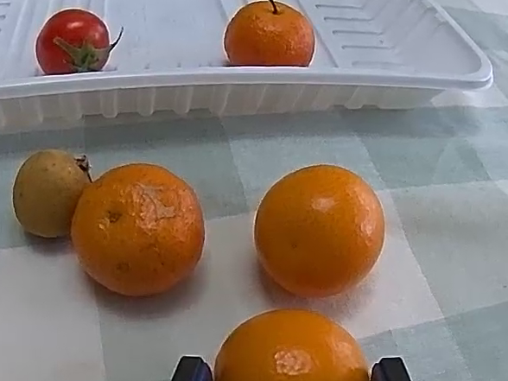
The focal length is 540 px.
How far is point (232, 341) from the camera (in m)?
0.13
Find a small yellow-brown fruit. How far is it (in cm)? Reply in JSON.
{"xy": [45, 191], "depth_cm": 16.2}
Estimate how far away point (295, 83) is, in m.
0.21
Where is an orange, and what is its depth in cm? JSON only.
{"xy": [288, 366], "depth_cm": 12.6}
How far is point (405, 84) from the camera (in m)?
0.23
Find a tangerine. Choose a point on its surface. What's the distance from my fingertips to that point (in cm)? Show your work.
Where the fingertips would meet: at (287, 379), depth ≈ 13.1 cm
Tangerine: at (269, 34), depth ≈ 23.3 cm
Ahead = object depth − fingertip depth = 23.3 − 13.1 = 10.2 cm
Right of the fingertips ≈ -0.8 cm
Down from the fingertips ≈ -13.0 cm
Total distance = √(ahead² + right² + down²) = √(10.2² + (-0.8)² + (-13.0)²) = 16.5 cm
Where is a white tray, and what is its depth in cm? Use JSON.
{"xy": [167, 97], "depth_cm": 21.3}
